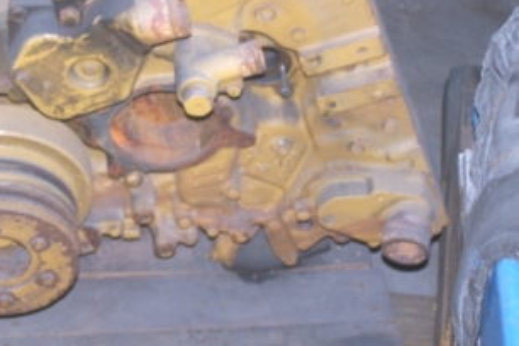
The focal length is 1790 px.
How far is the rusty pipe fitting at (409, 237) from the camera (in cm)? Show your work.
Edges: (406, 201), (406, 265)
Physical size: about 7.2 cm
Apparent size = 265 - 201 = 64 px
Depth = focal length * physical size / apparent size = 1790 * 7.2 / 64 = 201.4 cm
